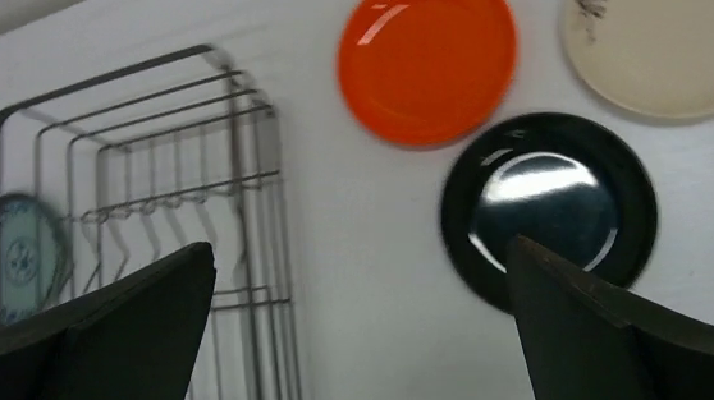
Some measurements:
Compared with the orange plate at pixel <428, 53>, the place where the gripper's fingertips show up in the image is lower.
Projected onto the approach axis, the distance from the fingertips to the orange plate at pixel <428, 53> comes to 27.7 centimetres.
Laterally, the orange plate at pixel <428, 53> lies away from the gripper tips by 4.9 centimetres right.
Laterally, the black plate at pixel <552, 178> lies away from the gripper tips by 13.7 centimetres right.
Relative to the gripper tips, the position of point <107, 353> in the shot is lower.
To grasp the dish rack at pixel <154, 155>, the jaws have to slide left.
